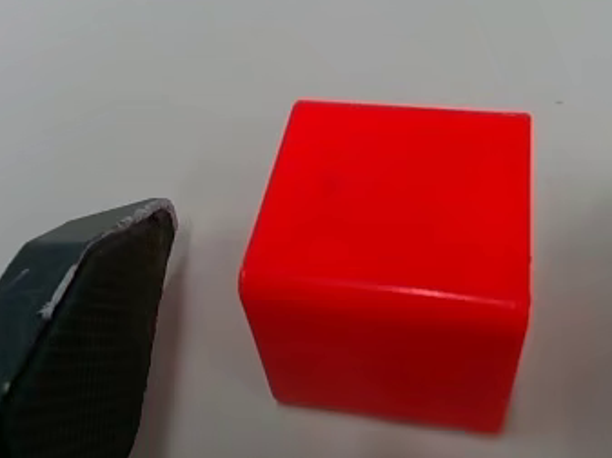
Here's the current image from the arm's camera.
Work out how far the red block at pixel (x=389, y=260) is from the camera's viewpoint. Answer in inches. Roughly 3.0 inches
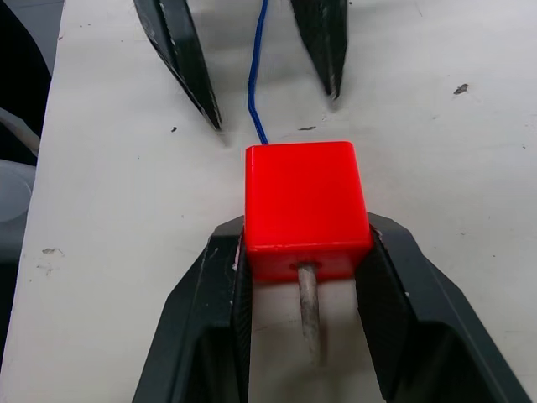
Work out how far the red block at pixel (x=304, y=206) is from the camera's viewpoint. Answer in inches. Roughly 3.1 inches
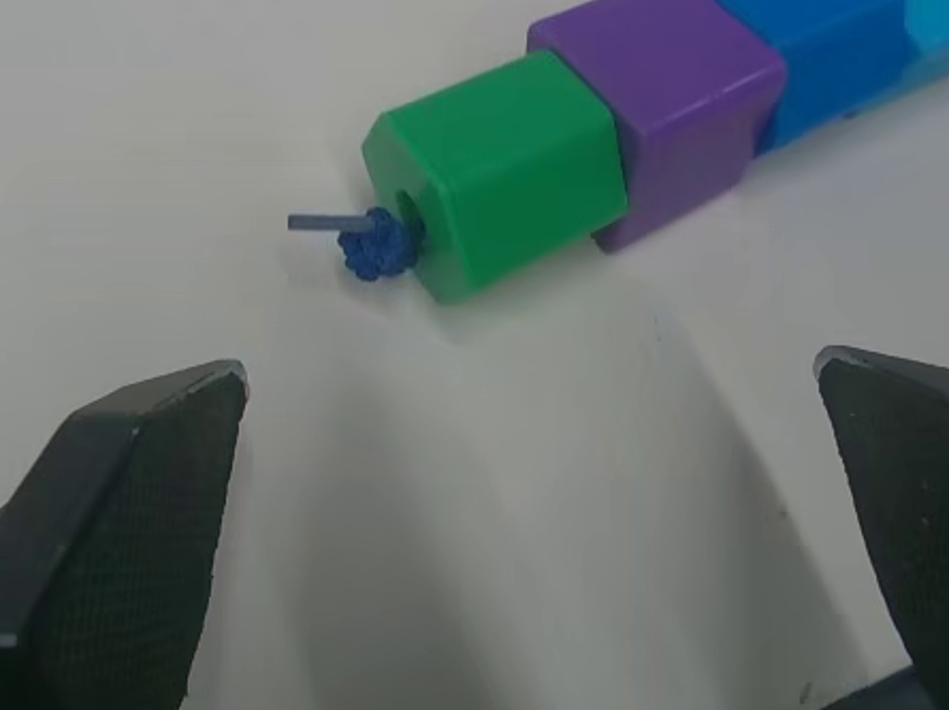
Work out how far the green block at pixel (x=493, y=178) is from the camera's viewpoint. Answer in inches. Roughly 4.7 inches
